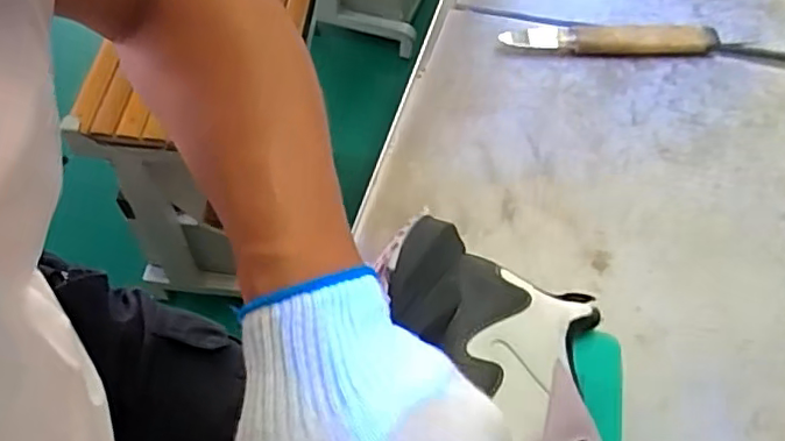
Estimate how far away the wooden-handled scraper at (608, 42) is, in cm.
53.4
